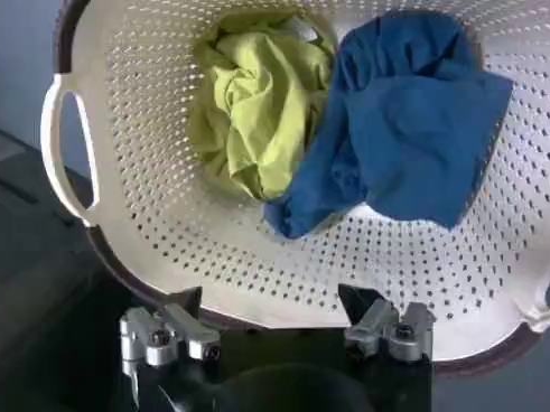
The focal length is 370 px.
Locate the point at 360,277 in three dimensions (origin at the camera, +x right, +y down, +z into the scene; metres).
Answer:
(0.083, 0.070, 0.366)

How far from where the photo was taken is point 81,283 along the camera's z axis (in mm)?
459

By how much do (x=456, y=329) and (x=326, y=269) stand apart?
12.7 cm

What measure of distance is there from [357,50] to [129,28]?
8.05 inches

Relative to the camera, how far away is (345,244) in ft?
1.330

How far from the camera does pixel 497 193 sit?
1.032 ft

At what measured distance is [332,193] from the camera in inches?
14.82

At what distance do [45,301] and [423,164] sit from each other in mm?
434

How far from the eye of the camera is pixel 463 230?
35.3cm

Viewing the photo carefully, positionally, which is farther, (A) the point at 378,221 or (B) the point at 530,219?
(A) the point at 378,221

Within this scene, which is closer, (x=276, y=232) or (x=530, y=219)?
(x=530, y=219)

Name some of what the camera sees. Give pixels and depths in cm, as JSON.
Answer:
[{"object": "blue cloth", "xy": [408, 123], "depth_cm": 31.2}]

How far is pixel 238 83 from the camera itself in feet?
1.092

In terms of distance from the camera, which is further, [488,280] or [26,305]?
[26,305]

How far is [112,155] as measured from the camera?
1.074 ft

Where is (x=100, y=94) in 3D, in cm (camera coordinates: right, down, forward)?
(-14.4, -9.2, 29.8)

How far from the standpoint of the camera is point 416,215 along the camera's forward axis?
1.163 ft

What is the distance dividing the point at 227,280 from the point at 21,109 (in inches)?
19.70
